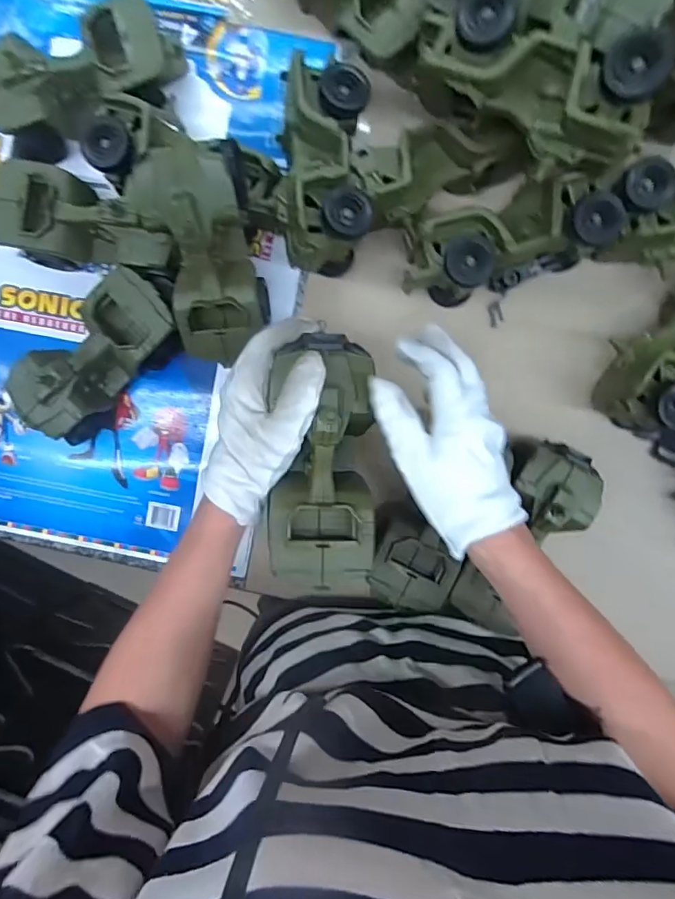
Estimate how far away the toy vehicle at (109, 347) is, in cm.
49.5
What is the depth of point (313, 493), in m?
0.349
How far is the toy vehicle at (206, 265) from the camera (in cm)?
44.3
